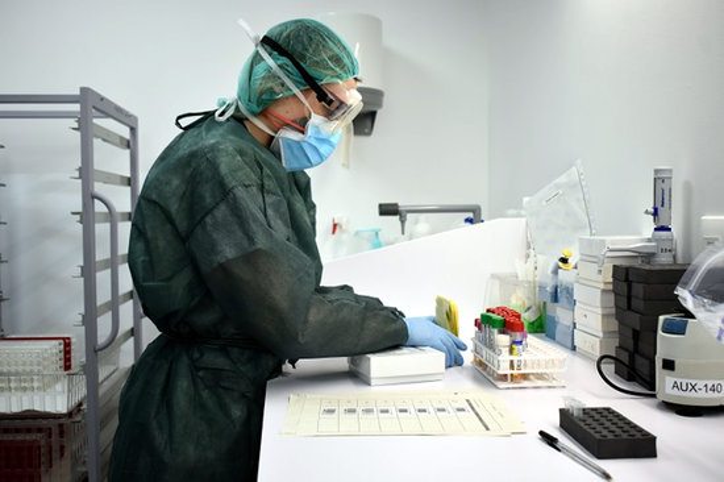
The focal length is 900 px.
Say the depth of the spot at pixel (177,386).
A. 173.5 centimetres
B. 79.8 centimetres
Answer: A. 173.5 centimetres
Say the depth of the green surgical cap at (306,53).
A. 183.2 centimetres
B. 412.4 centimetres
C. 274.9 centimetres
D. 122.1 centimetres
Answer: A. 183.2 centimetres
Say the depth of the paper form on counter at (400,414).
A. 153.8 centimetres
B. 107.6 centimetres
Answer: A. 153.8 centimetres
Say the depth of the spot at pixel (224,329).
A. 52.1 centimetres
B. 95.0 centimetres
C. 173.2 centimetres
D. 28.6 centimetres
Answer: C. 173.2 centimetres
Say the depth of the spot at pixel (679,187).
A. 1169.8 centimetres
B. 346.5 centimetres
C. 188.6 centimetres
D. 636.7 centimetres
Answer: C. 188.6 centimetres
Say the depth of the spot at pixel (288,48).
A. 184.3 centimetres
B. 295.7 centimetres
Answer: A. 184.3 centimetres
